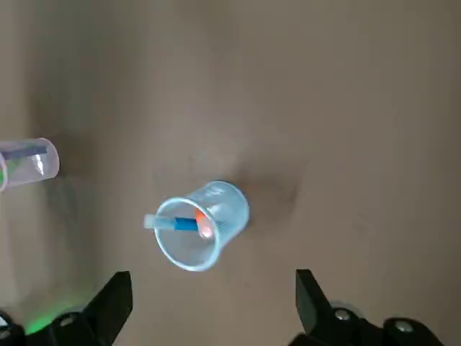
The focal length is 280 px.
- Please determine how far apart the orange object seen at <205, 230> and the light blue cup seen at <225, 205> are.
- 40 mm.
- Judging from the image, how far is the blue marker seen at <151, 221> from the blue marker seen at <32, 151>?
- 339 mm.
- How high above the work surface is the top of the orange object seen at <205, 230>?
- 93 mm.
